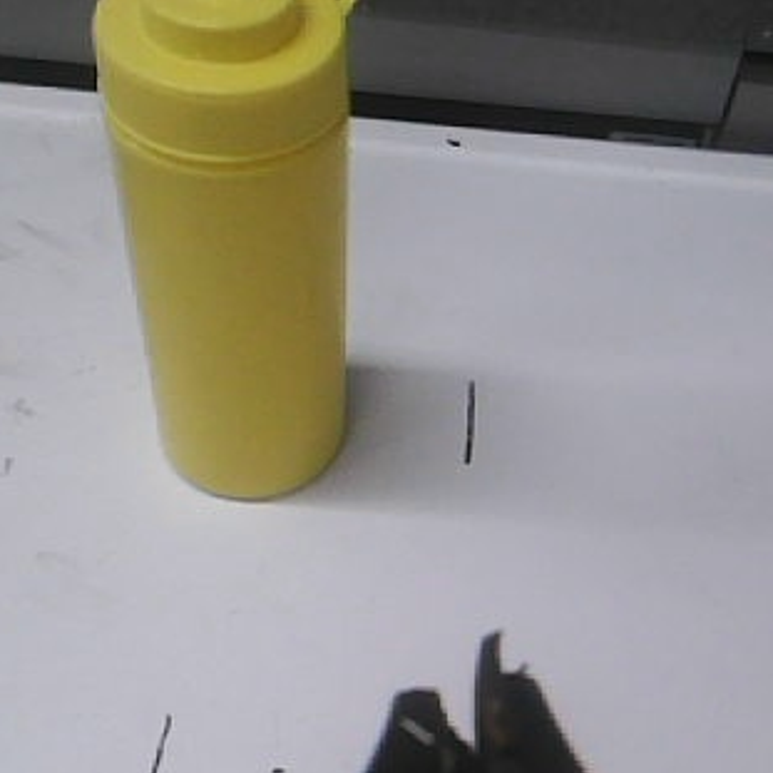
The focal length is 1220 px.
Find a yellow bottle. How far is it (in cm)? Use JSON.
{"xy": [219, 41], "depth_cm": 28.2}
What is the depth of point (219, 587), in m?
0.385
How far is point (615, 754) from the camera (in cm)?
36.1
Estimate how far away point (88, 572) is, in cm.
38.5
